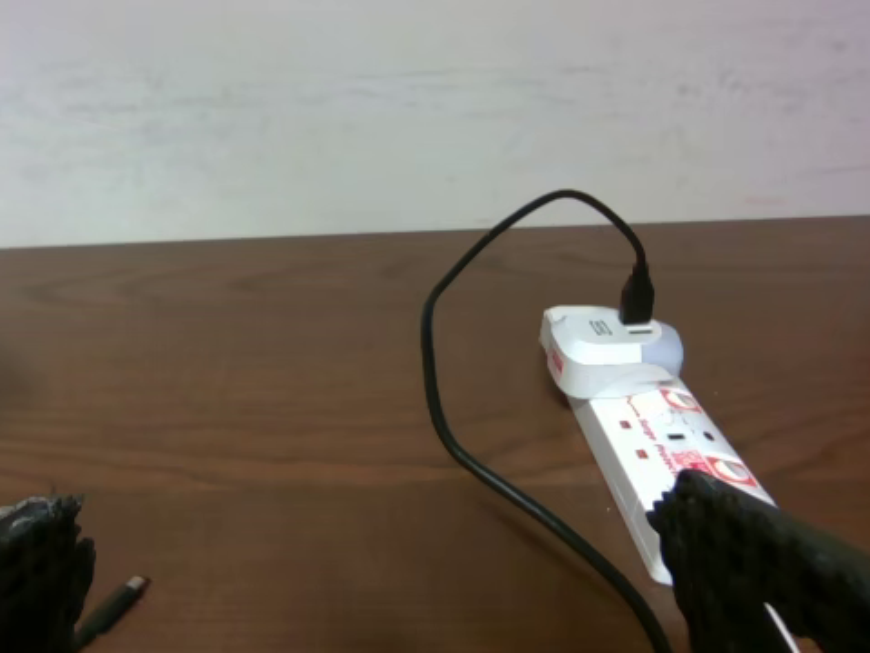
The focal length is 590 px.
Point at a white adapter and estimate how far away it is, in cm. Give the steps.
Pixel: (653, 434)
Opposite edges: (593, 454), (696, 402)
Apparent size = sqrt((696 - 593)**2 + (454 - 402)**2) = 115 px
Physical size ~ 6.2 cm
Distance = focal length * physical size / apparent size = 590 * 6.2 / 115 = 31.8 cm
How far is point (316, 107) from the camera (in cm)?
54.6
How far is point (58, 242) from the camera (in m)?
0.631
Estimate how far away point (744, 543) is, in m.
0.074
